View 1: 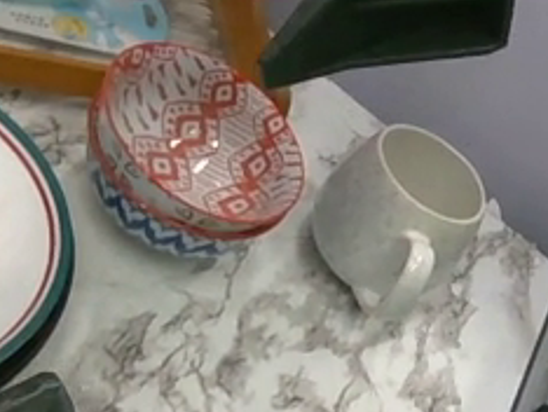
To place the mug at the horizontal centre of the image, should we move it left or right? left
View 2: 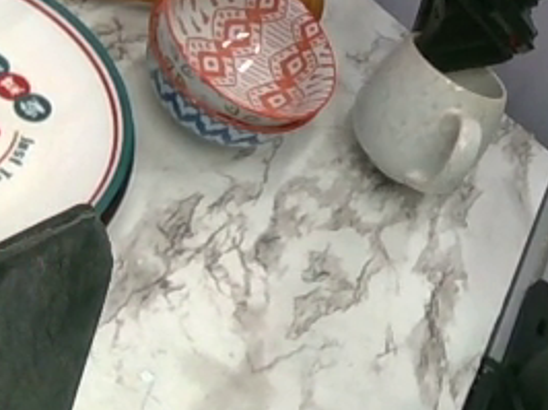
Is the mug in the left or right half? right
